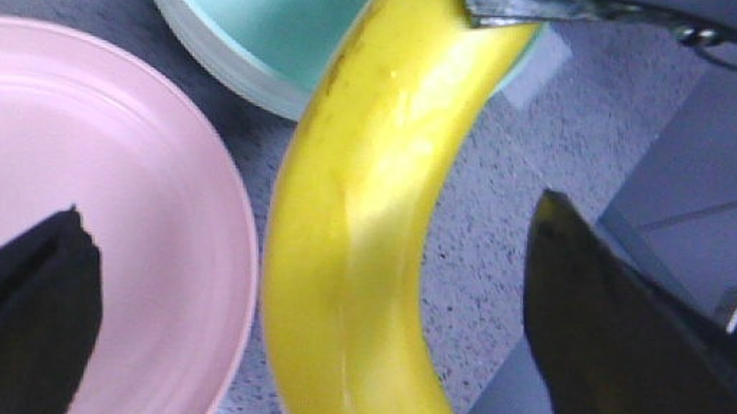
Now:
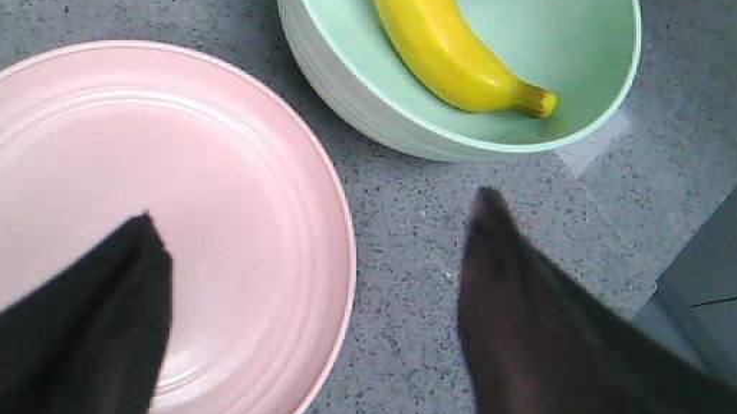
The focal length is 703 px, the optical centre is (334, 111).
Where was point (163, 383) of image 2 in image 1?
hidden
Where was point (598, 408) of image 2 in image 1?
on the gripper
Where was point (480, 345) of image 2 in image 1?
on the gripper
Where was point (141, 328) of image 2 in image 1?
on the gripper
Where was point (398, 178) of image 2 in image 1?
hidden
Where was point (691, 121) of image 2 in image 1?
[621, 56]
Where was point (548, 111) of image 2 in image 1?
hidden
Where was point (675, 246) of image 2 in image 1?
[608, 192]
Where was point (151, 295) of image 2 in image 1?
on the gripper
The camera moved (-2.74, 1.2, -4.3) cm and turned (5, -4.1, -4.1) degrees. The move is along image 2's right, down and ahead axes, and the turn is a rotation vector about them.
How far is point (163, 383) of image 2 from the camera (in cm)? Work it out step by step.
Match in image 1: hidden, so can't triangulate
Depth by eye ≈ 31.0 cm
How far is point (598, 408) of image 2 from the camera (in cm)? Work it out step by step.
Match in image 1: it moves with the camera, so can't triangulate
Depth by eye ≈ 7.7 cm
